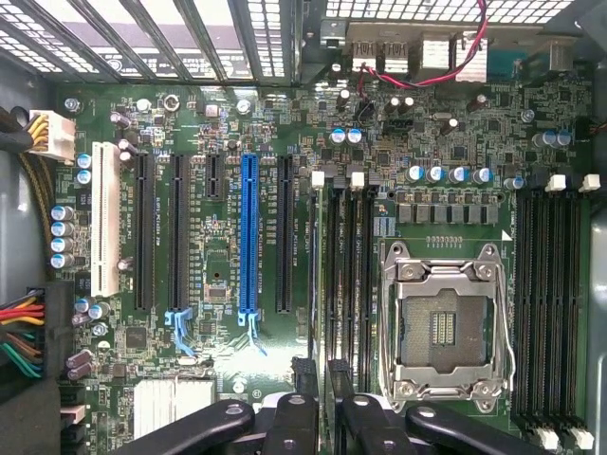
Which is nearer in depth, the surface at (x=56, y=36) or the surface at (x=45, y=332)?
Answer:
the surface at (x=56, y=36)
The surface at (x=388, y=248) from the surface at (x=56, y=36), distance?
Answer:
around 20.0 cm
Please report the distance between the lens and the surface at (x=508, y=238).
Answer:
around 22.8 cm
